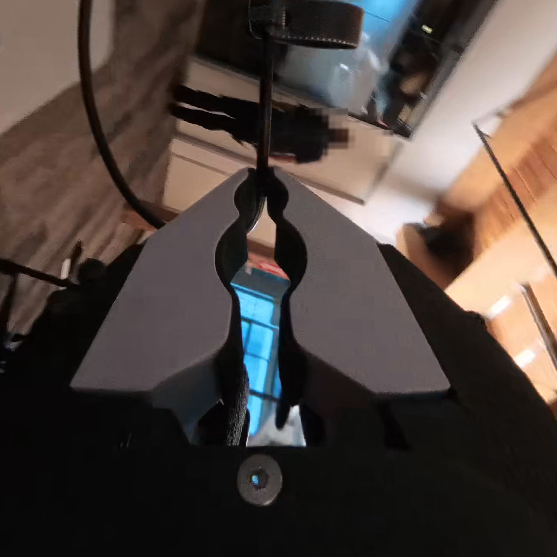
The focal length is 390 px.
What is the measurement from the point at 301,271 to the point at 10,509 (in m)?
0.062

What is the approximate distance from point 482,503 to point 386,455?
1.2 centimetres

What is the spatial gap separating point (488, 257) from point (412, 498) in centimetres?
370.0

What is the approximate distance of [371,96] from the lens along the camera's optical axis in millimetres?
3737

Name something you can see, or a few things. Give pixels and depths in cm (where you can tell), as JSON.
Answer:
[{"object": "black strap", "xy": [306, 32], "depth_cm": 10.8}, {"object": "thin black cable", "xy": [268, 92]}]

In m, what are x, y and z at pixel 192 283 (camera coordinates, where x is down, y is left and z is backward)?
(0.000, 0.019, -0.086)

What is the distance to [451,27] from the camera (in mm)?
3203

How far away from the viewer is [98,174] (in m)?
2.560

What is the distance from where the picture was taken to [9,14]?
0.318 m

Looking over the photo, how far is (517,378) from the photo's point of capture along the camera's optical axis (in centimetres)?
7.2

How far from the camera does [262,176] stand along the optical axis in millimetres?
126

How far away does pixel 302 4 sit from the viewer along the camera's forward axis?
4.18 inches

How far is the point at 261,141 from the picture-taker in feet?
0.439

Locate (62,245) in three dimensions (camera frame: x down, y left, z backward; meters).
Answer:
(-0.232, 1.389, -2.482)
